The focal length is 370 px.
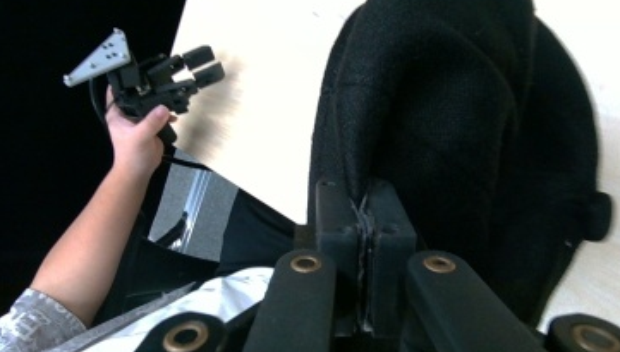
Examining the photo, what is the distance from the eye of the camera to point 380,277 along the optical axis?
0.08 meters

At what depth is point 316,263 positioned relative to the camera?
71 mm

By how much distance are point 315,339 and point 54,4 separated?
4.424ft

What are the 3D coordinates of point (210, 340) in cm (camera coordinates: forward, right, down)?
(5.4, -1.5, 2.4)

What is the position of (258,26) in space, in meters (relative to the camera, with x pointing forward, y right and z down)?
(0.513, -0.070, -0.204)

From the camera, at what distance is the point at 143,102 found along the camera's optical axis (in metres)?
0.46

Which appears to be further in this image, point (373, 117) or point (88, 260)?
point (88, 260)

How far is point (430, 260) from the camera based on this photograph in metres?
0.07

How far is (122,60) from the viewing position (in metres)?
0.43

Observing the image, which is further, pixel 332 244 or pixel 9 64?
pixel 9 64

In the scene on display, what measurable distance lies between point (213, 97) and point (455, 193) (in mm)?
502

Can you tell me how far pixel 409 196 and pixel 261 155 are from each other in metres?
0.38

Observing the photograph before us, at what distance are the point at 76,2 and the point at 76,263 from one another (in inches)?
37.13

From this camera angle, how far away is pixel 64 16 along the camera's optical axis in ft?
3.60

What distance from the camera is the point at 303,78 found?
44.7 centimetres

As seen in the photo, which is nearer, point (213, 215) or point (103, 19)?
point (103, 19)

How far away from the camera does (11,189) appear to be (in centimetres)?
120.9
